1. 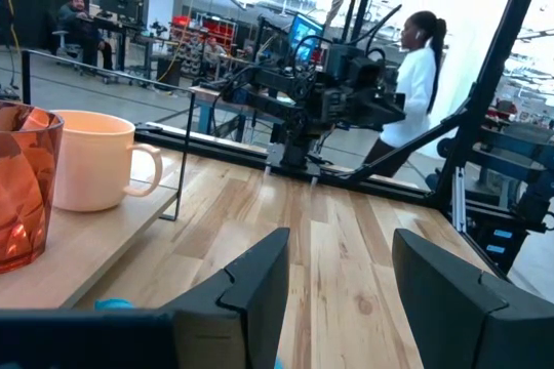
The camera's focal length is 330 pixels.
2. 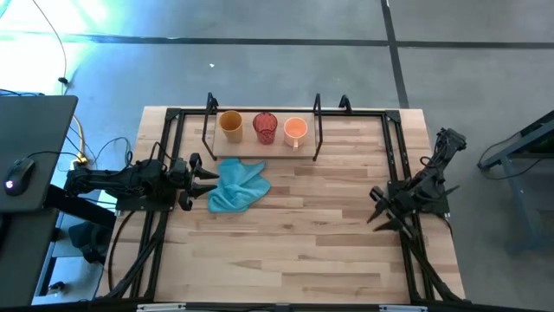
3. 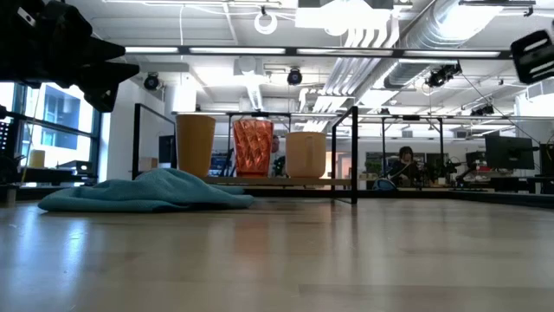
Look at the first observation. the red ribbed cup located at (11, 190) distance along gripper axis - 11.6 cm
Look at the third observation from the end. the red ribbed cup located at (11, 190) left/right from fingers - 22.2 cm to the left
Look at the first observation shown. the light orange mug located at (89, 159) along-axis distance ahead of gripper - 20.9 cm
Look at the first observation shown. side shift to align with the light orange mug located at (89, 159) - 22.9 cm to the left
